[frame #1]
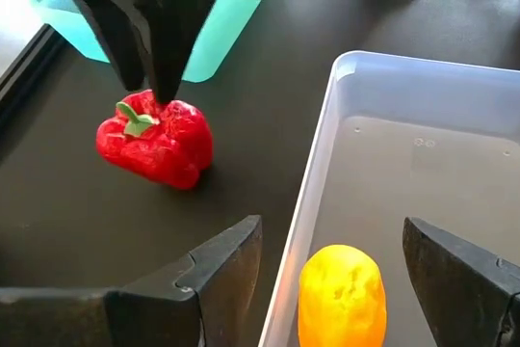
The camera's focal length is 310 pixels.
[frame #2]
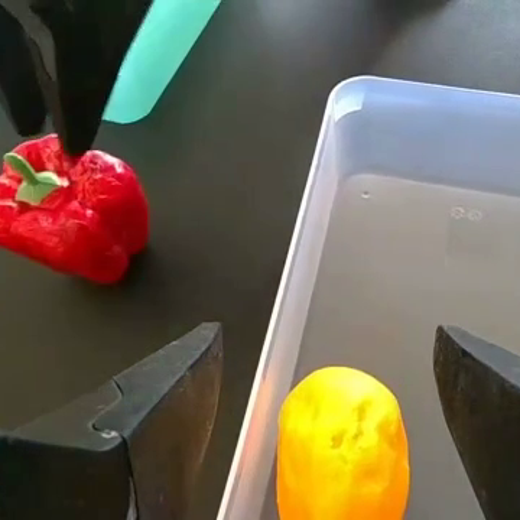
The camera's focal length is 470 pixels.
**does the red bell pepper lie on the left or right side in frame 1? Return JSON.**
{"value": "left"}

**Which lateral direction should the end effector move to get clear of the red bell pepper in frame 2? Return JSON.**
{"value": "right"}

